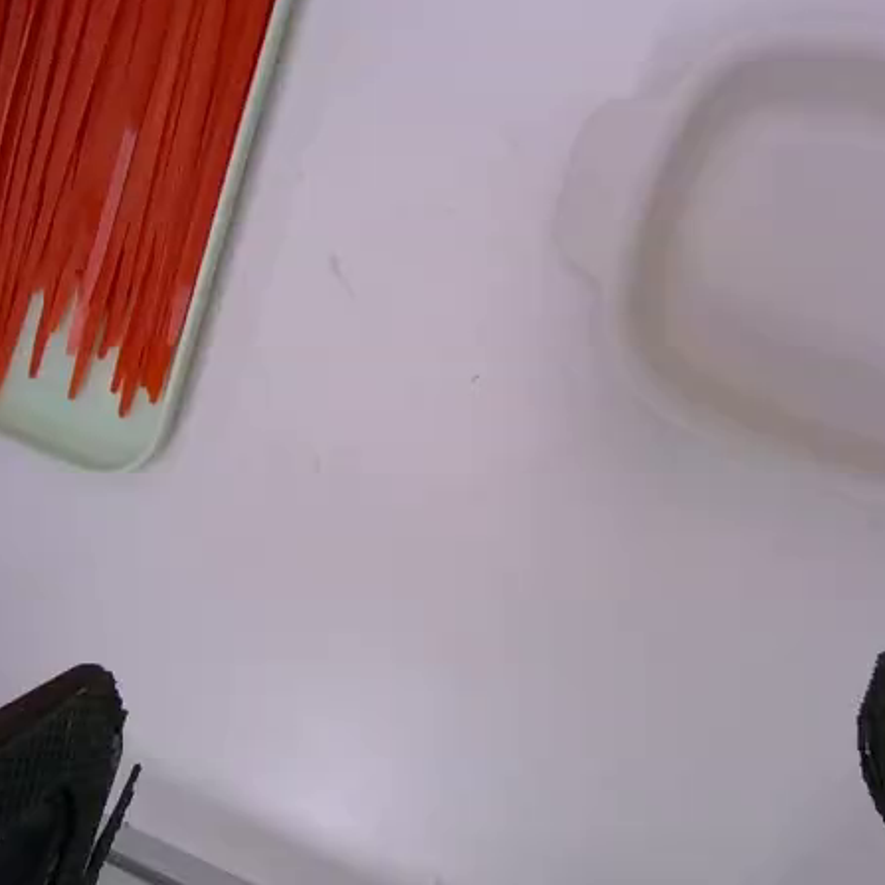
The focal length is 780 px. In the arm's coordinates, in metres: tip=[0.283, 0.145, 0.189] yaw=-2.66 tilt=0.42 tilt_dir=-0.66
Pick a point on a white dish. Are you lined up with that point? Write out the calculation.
White dish: at (846, 236)
Where the gripper would land: (598, 467)
Offset right in the picture ≈ 0.092 m
Offset up in the picture ≈ 0.088 m
Picture right, in the arm's axes = (cos(yaw), sin(yaw)) = (cos(-2.66), sin(-2.66)) = (-0.886, -0.463)
Picture up, in the arm's axes = (-sin(yaw), cos(yaw)) = (0.463, -0.886)
Move = offset right * picture right + offset up * picture up = 0.092 * (-0.886, -0.463) + 0.088 * (0.463, -0.886) = (-0.041, -0.121) m
New position = tip + move = (0.283, 0.145) + (-0.041, -0.121) = (0.242, 0.024) m
Length of the move = sqrt((-0.041)^2 + (-0.121)^2) = 0.128 m
Lined up (within 0.02 m)? 0.128 >= 0.02, so no
